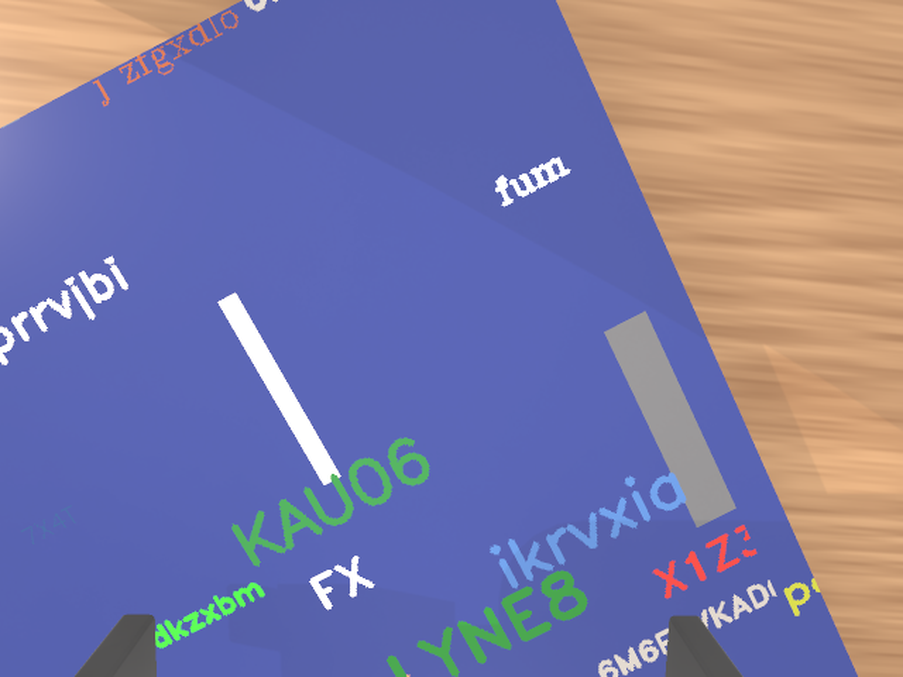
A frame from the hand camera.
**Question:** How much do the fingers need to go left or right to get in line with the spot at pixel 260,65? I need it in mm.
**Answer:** It's 27 millimeters left.

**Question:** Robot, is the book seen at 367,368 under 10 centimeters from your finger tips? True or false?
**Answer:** true

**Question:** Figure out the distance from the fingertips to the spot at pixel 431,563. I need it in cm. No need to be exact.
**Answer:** 2 centimeters away.

